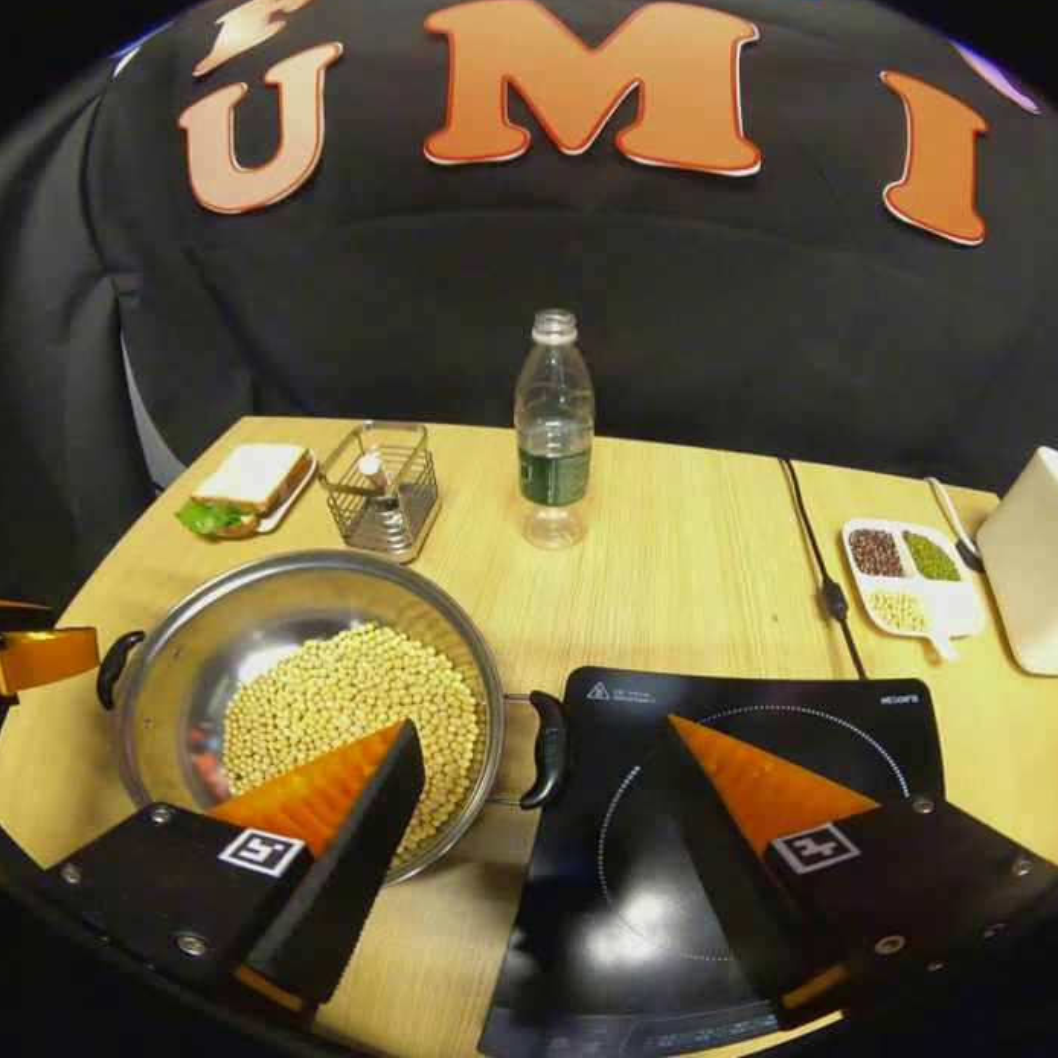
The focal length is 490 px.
the bottle at pixel (557, 389) width (centimeters) ... 5.7
